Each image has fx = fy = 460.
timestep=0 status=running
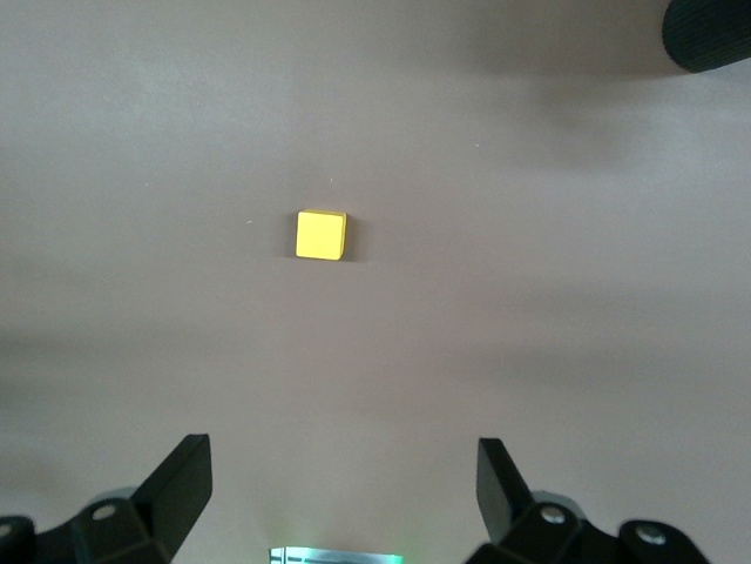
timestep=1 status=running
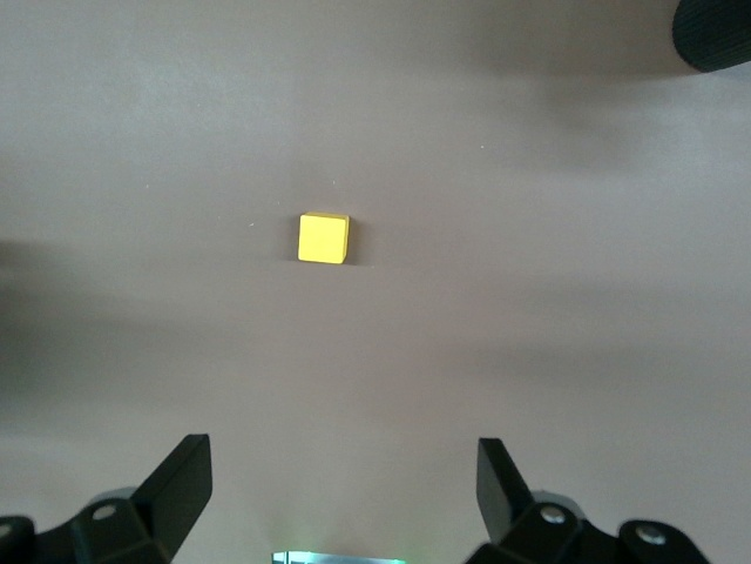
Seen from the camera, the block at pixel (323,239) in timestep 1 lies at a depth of 50 centimetres.
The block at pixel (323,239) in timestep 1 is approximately 6 centimetres in width.
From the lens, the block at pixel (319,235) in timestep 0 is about 50 centimetres away.
